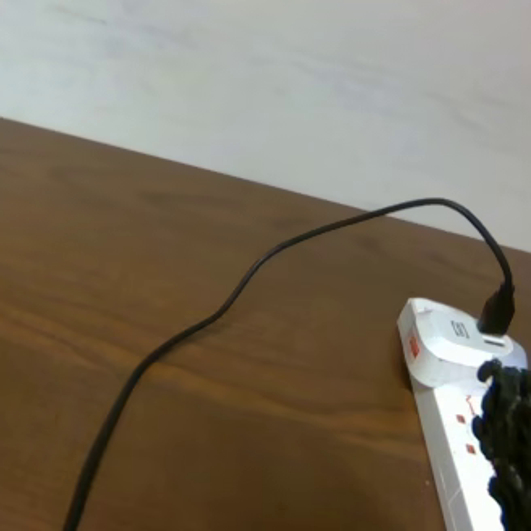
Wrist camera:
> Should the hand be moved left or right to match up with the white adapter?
Aligning the TCP with the white adapter requires a shift to the right.
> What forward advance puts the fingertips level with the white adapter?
The forward distance from the fingertips along the gripper's pointing direction to the white adapter is 198mm.
